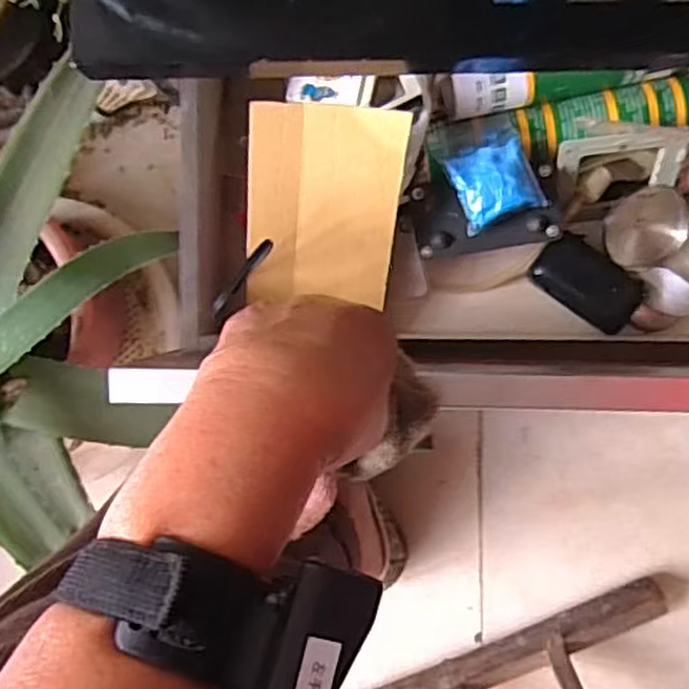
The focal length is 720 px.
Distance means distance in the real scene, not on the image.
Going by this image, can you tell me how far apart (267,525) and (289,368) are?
2.21 inches

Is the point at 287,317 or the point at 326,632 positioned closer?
the point at 326,632

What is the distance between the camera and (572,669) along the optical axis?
0.649 metres

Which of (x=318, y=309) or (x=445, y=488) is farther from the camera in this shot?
(x=445, y=488)

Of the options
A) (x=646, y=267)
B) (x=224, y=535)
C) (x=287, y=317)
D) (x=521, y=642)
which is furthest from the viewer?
(x=521, y=642)

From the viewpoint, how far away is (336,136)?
1.445ft

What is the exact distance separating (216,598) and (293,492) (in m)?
0.042

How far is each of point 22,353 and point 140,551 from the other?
0.277m

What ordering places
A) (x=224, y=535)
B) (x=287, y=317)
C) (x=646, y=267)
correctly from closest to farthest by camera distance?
(x=224, y=535) → (x=287, y=317) → (x=646, y=267)

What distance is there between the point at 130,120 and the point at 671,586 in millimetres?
669

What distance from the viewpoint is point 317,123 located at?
435mm

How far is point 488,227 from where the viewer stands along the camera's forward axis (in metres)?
0.490

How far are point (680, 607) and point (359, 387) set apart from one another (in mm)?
537

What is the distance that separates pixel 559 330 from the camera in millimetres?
535

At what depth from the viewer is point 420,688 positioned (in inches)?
26.49

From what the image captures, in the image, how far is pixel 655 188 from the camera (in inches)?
19.79

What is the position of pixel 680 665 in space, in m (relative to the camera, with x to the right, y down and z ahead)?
(0.304, 0.290, 0.674)

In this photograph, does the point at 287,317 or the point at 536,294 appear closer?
the point at 287,317

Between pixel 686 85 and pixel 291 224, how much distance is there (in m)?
0.276

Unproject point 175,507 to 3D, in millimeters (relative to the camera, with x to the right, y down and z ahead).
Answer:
(-54, 52, 231)

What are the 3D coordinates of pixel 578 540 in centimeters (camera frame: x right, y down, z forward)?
(21.6, 18.1, 68.2)

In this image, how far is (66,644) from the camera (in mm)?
216

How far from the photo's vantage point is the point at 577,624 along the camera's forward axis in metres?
0.655
